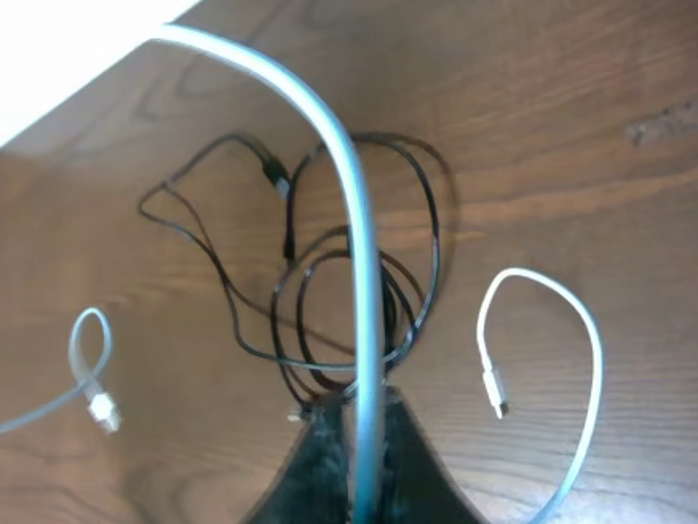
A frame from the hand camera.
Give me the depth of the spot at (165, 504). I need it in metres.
I'd estimate 0.559 m.

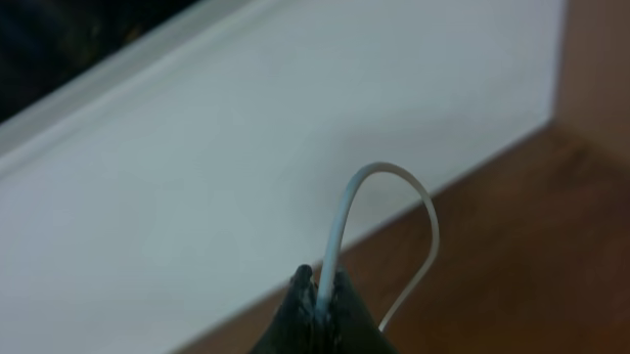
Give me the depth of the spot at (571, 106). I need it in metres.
I'd estimate 0.475 m.

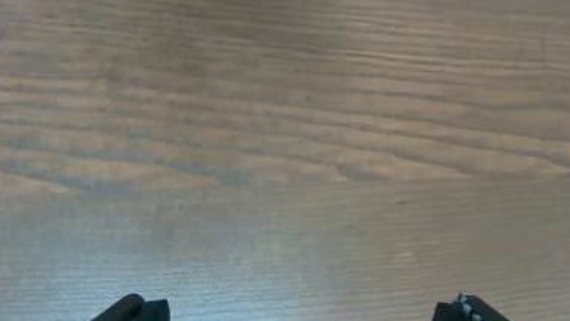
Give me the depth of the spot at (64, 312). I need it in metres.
I'd estimate 0.295 m.

